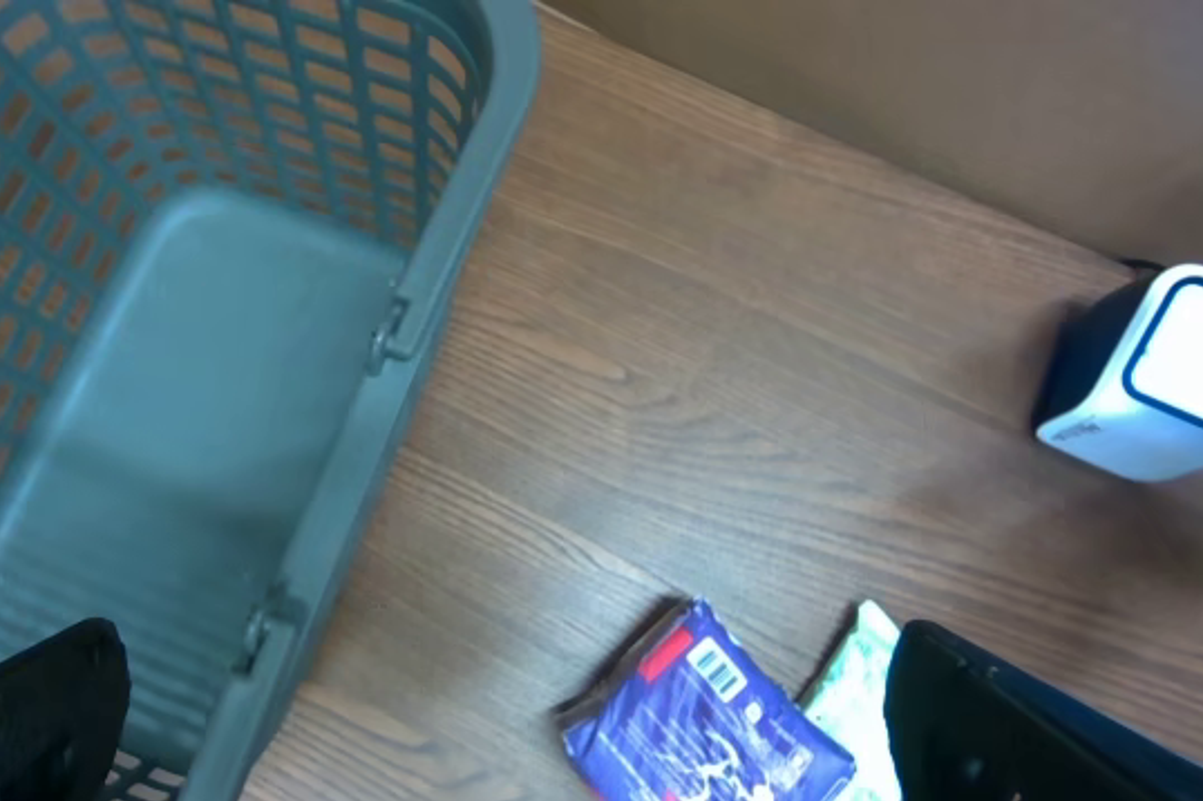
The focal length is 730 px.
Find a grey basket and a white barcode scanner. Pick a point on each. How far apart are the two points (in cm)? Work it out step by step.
Grey basket: pixel (130, 202), depth ≈ 50.0 cm
White barcode scanner: pixel (1121, 415), depth ≈ 46.6 cm
Gap in the image plane ≈ 67.5 cm
Depth gap = 50.0 − 46.6 = 3.4 cm
Distance = √(gap in the image plane² + depth gap²) = √(67.5² + 3.4²) = 67.6 cm
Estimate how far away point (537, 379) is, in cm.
53.1
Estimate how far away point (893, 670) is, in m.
0.086
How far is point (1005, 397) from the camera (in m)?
0.531
